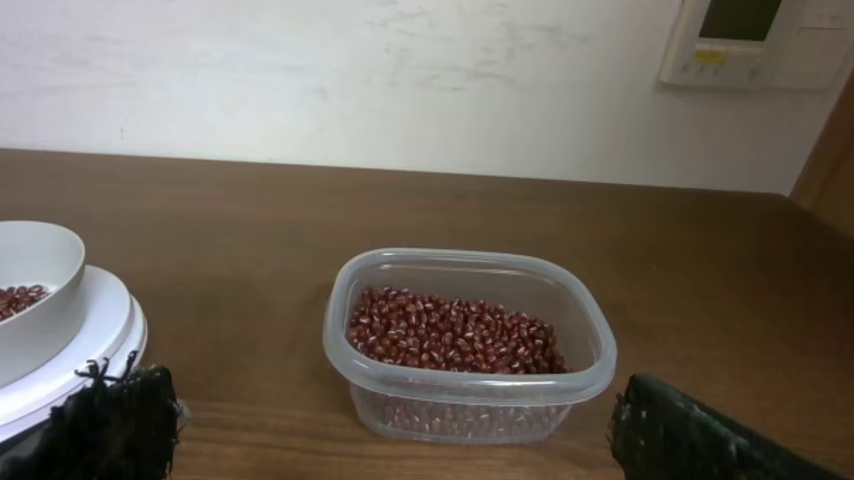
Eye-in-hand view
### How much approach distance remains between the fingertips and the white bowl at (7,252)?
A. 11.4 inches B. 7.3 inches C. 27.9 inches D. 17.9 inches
B

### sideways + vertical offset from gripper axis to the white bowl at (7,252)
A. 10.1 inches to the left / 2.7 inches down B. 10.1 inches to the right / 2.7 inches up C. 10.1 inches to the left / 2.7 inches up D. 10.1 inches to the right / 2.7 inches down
A

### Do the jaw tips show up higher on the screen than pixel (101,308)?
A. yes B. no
B

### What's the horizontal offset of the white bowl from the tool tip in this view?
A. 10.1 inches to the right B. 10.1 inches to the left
B

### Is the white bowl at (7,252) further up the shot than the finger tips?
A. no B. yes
B

